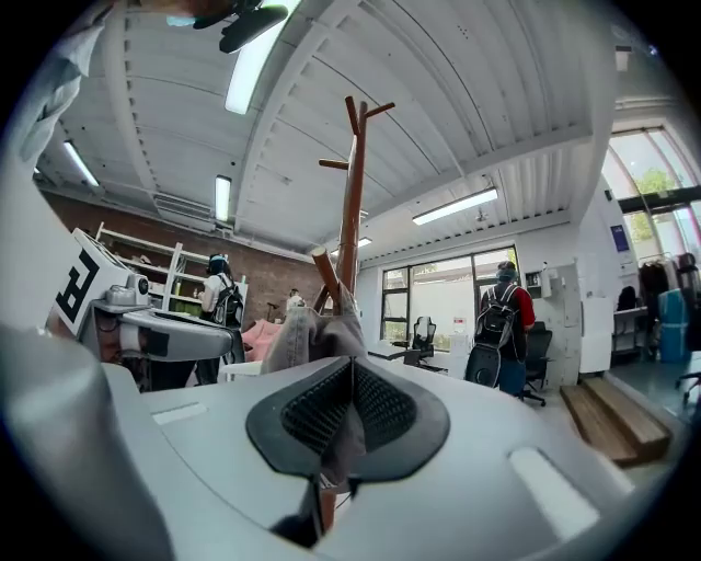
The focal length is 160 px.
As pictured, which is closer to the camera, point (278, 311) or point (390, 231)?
point (390, 231)

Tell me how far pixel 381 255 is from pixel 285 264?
9.067 feet

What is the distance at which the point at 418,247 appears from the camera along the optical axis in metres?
3.97

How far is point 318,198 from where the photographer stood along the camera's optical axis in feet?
8.32

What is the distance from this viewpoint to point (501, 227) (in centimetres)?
252.8

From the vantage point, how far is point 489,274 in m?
2.88

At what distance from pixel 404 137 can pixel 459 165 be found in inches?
26.06

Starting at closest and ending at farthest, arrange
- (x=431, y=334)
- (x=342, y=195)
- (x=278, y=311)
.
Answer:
(x=342, y=195), (x=431, y=334), (x=278, y=311)

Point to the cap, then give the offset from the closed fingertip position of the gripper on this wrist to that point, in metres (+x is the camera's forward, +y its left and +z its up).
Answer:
(318,329), offset (0.046, 0.026, 0.003)

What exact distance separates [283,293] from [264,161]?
309.7 cm

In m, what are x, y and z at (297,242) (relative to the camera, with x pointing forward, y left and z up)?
(4.130, 1.425, 0.900)

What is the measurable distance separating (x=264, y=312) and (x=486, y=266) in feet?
16.99

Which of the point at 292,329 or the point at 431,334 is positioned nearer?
the point at 292,329

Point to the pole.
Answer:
(353,208)

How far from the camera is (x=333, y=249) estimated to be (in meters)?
4.07

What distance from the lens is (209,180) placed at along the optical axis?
6.307ft

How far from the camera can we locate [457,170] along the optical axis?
159.9 cm

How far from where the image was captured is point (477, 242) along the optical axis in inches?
117.18

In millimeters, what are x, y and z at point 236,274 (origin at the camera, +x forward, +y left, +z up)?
(3460, 2758, 67)
